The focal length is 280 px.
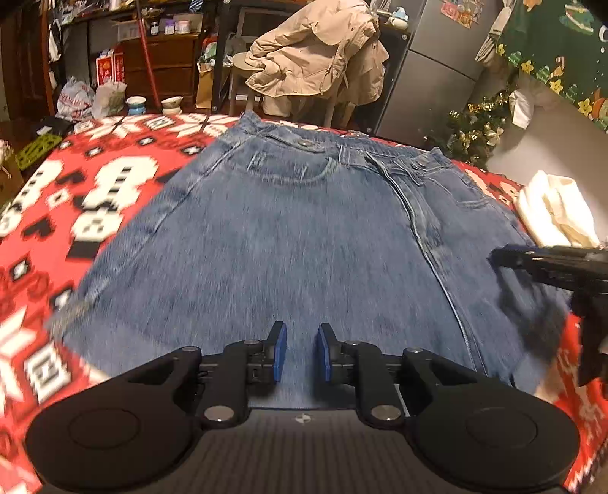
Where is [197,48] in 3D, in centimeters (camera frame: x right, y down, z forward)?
(-59.9, -121.9, 116.0)

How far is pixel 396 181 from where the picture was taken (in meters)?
0.297

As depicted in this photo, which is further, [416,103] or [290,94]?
[416,103]

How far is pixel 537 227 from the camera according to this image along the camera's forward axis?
0.337 metres

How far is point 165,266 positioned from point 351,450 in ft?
0.558

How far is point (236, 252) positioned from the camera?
0.647ft

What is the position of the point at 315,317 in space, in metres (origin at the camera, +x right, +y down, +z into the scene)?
(0.008, 0.034, 0.182)

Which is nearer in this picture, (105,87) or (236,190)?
(236,190)

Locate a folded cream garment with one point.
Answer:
(558, 213)

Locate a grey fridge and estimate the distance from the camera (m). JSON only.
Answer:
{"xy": [437, 68], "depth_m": 1.172}

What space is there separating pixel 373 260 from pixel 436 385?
15.8 cm

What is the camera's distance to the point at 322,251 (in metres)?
0.215

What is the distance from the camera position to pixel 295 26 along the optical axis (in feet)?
2.507

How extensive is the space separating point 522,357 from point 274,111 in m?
1.720

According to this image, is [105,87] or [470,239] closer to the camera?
[470,239]

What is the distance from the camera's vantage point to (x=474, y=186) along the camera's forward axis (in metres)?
0.367

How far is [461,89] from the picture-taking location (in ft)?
4.111

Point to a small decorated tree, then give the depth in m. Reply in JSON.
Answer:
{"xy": [478, 129], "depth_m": 1.196}

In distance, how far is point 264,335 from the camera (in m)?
0.166

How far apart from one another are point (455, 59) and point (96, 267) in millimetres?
1803

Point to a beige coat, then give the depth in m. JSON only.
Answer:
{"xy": [315, 57], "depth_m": 0.782}
